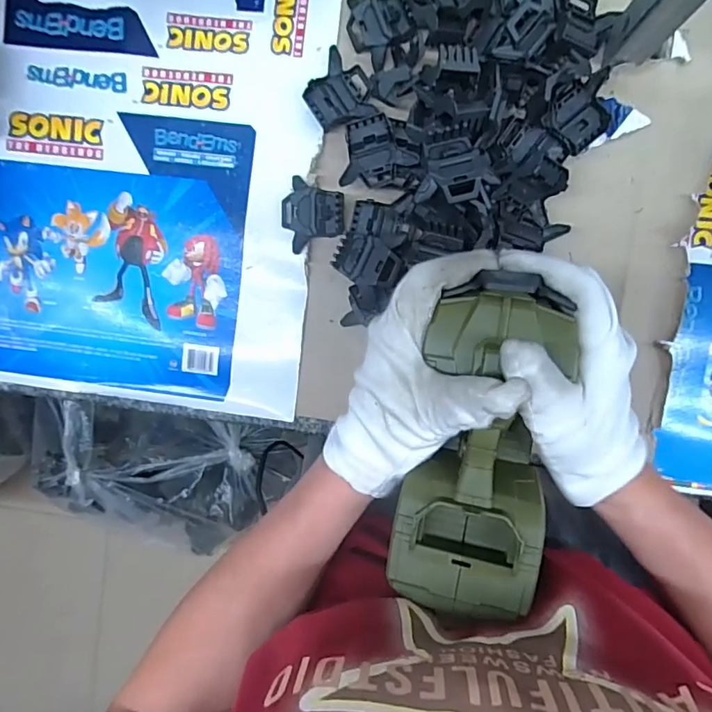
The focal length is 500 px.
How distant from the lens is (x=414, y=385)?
265 mm

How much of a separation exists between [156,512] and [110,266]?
0.71 metres

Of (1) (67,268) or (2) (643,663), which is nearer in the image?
(2) (643,663)

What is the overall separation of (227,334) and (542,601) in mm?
345

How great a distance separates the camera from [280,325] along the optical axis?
0.48 meters

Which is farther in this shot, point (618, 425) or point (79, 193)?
point (79, 193)

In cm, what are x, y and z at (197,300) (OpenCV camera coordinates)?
(-15.2, -5.3, 48.2)

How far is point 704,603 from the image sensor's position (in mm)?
280

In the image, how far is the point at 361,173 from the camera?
0.44 m

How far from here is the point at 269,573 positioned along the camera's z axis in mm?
294

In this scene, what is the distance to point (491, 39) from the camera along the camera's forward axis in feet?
1.43

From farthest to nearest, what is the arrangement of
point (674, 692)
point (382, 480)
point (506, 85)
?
point (506, 85), point (382, 480), point (674, 692)

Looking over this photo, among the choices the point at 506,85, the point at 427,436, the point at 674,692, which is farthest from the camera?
the point at 506,85

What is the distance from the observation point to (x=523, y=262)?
0.27m

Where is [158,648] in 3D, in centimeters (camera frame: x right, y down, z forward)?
(-11.6, 17.2, 29.7)

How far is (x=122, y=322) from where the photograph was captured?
488 millimetres

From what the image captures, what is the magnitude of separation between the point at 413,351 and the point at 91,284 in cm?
36.6

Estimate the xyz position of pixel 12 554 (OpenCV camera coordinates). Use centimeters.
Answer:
(-90.0, 52.0, 132.2)

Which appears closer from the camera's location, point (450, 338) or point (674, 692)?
point (674, 692)

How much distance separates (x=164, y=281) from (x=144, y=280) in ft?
0.06

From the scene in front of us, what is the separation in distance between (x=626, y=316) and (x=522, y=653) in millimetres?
320

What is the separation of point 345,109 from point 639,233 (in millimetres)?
280

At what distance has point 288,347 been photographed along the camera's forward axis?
1.568 ft
